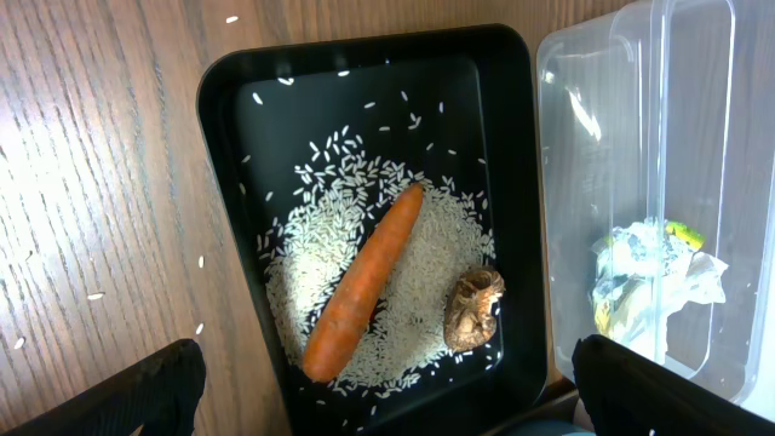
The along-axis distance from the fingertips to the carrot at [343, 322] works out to 113 millimetres.
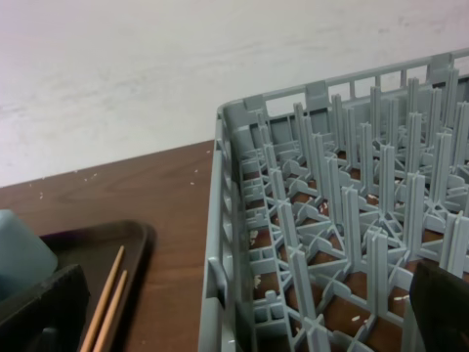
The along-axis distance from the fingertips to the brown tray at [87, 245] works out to 257 millimetres.
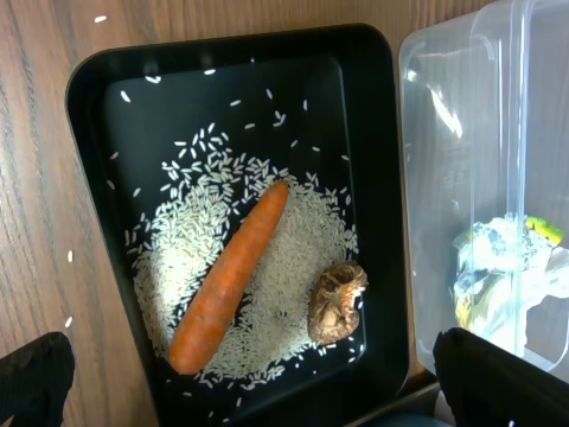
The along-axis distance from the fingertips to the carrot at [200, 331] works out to 108 millimetres.
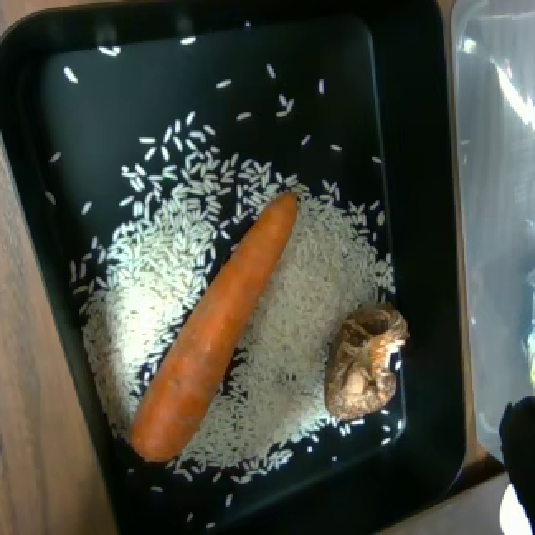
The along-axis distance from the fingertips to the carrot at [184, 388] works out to 111 millimetres.
